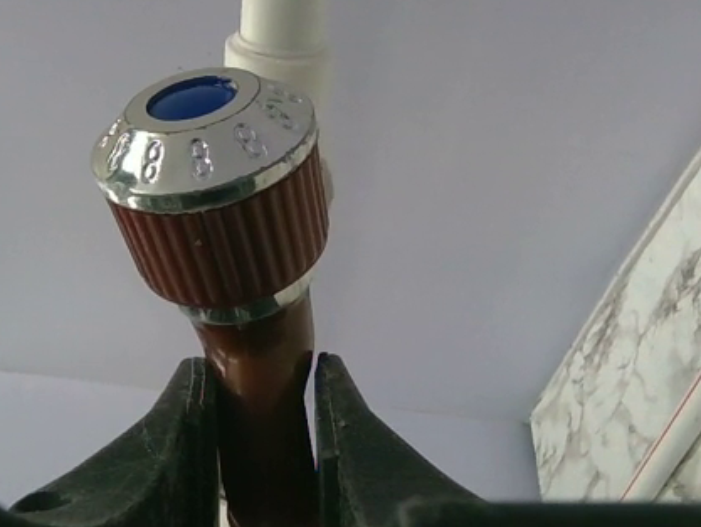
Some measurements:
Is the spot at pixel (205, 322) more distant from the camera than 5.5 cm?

yes

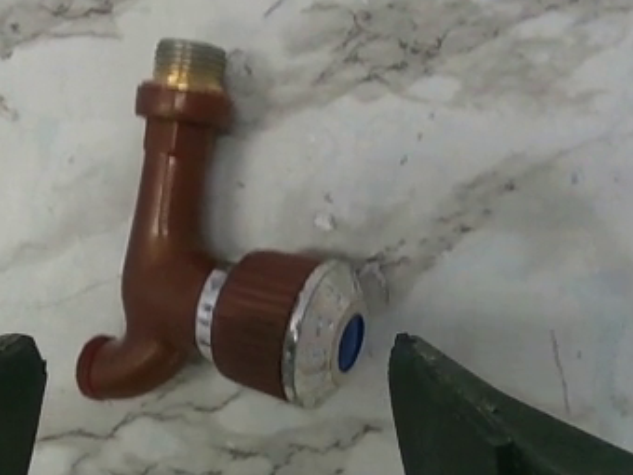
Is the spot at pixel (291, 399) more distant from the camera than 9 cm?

yes

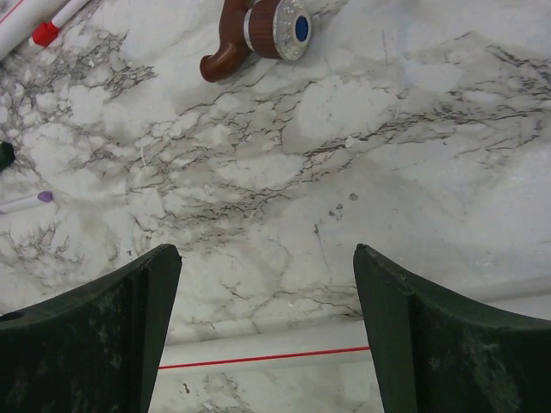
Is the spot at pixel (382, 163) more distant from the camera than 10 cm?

yes

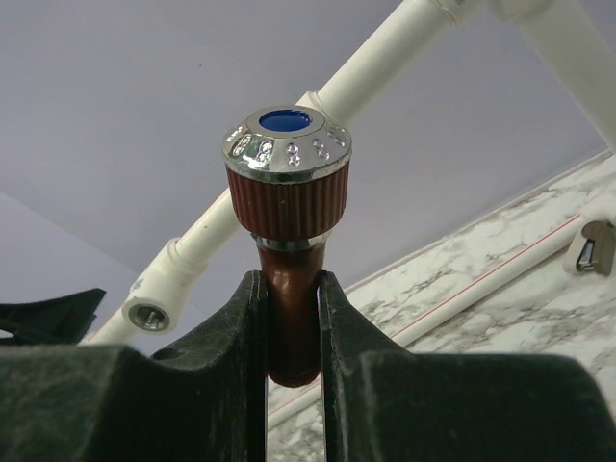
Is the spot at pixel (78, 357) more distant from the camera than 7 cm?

no

